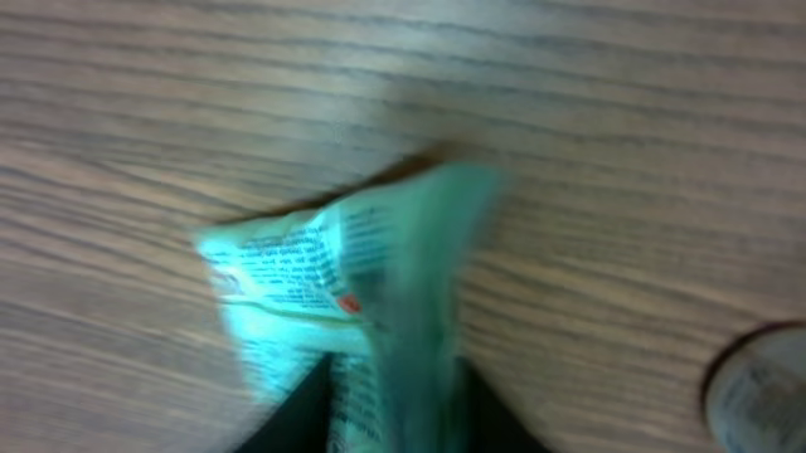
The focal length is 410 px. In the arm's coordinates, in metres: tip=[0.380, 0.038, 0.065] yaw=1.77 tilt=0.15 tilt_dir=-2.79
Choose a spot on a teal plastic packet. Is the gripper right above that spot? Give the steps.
Teal plastic packet: at (334, 282)
Where the gripper would land: (402, 287)
Gap right in the image ~ -0.024 m
Gap up in the image ~ 0.001 m
Image right, in the arm's axes = (cos(yaw), sin(yaw)) = (cos(1.77), sin(1.77)) = (-0.198, 0.980)
Image up, in the arm's axes = (-sin(yaw), cos(yaw)) = (-0.980, -0.198)
Move = gap right * image right + gap up * image up = -0.024 * (-0.198, 0.980) + 0.001 * (-0.980, -0.198) = (0.004, -0.024) m
New position = tip + move = (0.380, 0.038) + (0.004, -0.024) = (0.384, 0.014) m
Distance to move = sqrt(0.004**2 + (-0.024)**2) = 0.024 m
Lined up (within 0.02 m)? 0.024 >= 0.02, so no
